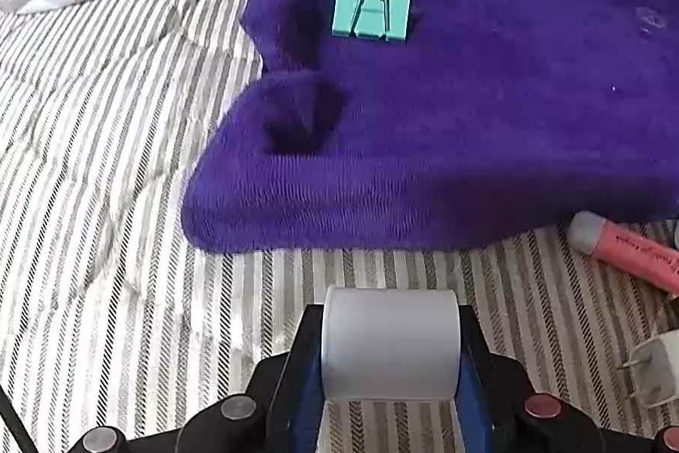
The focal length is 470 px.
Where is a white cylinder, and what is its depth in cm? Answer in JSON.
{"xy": [385, 342], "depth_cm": 9.9}
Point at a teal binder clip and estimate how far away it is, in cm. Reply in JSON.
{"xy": [376, 15], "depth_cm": 24.4}
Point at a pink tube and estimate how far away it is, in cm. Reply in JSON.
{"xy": [594, 237], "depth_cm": 18.4}
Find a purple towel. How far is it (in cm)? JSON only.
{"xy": [553, 83], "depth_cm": 24.7}
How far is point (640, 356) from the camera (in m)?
0.161
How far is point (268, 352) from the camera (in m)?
0.158
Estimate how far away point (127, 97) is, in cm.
21.6
